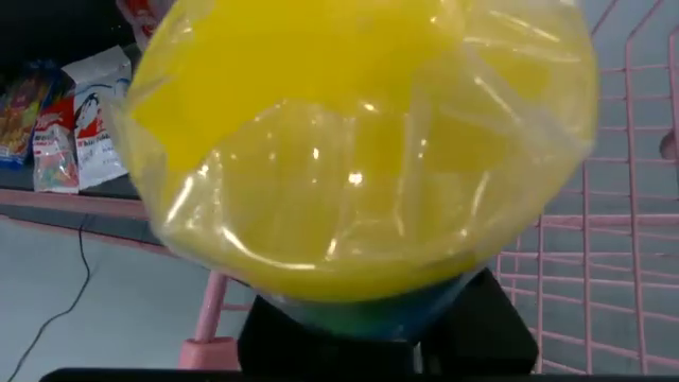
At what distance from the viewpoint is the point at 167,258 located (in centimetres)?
108.5

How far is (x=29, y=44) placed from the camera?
705 millimetres

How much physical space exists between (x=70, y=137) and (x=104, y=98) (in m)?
0.108

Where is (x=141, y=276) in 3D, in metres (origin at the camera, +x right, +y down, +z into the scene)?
(-0.622, 0.269, 1.094)

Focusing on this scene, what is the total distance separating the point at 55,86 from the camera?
2.271 feet

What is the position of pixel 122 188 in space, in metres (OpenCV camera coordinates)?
(-0.339, -0.004, 0.543)

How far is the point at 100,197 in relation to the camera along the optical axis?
0.566m

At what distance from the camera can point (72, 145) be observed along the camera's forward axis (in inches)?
23.43

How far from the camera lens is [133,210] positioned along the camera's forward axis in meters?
0.542

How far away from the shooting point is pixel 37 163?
624mm

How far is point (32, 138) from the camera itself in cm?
66.5

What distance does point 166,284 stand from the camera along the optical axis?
3.432 ft

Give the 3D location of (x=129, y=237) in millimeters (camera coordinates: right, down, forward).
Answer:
(-661, 145, 1097)
